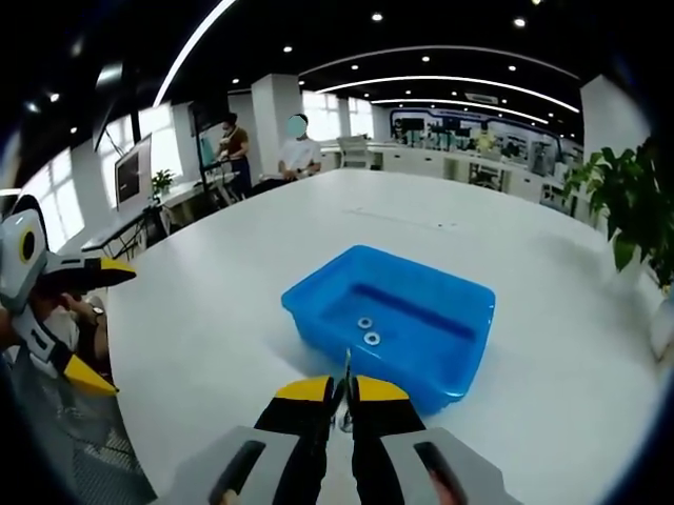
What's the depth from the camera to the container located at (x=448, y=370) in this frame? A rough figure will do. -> Looking through the camera, the container located at (x=448, y=370) is about 17 centimeters away.
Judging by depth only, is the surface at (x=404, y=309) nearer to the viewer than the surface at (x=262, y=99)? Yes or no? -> yes
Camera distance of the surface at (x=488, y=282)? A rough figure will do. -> The surface at (x=488, y=282) lies at roughly 27 centimeters from the camera.
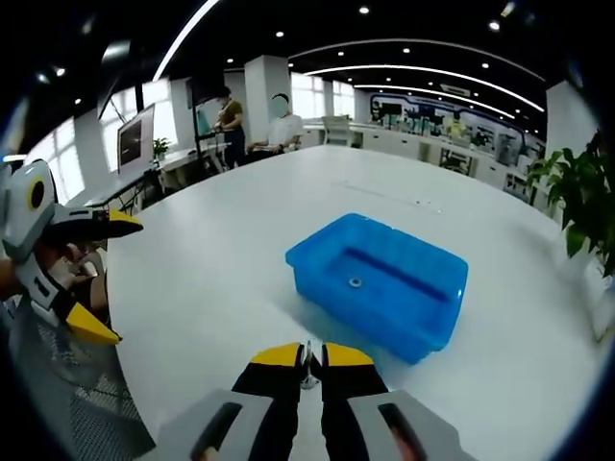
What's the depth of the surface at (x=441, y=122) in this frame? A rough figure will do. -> Looking through the camera, the surface at (x=441, y=122) is about 335 centimeters away.
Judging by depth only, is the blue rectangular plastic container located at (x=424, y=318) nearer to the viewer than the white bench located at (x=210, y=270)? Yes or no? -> yes
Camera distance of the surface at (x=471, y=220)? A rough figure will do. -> The surface at (x=471, y=220) lies at roughly 36 centimeters from the camera.
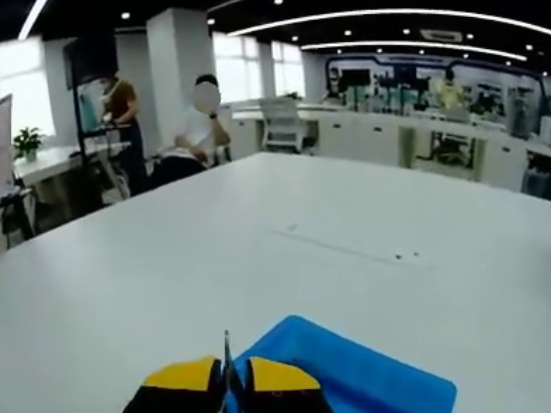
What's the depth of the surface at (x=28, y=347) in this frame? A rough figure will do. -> Looking through the camera, the surface at (x=28, y=347) is about 24 centimeters away.
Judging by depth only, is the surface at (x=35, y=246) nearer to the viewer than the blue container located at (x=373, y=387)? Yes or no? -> no
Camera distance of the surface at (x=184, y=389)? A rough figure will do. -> The surface at (x=184, y=389) lies at roughly 7 centimeters from the camera.
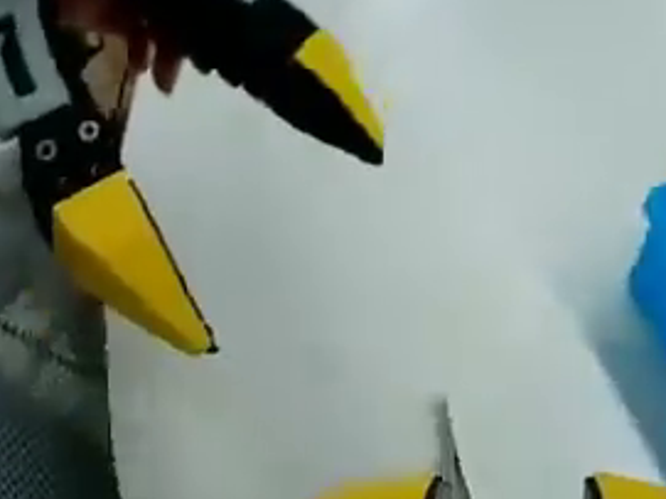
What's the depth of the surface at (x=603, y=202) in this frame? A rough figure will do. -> Looking through the camera, the surface at (x=603, y=202) is about 23 centimeters away.
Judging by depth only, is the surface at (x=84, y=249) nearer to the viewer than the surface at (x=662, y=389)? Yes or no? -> yes
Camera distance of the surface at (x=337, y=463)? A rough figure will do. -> The surface at (x=337, y=463) lies at roughly 18 centimeters from the camera.
